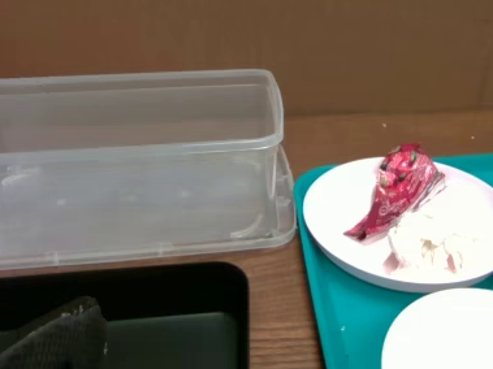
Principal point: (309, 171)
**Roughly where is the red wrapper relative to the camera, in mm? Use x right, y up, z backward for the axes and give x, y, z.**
96, -4, -407

